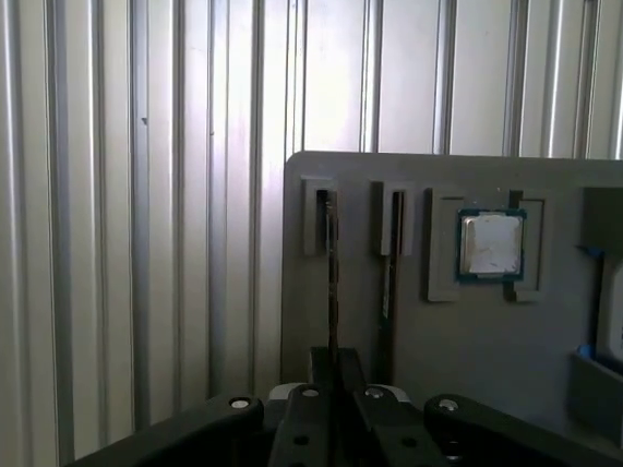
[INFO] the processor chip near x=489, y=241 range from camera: 8.5 in
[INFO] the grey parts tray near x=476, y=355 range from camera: 9.2 in
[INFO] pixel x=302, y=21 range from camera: 8.5 in
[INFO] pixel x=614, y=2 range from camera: 9.0 in
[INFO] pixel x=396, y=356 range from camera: 9.0 in
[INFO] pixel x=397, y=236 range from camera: 8.3 in
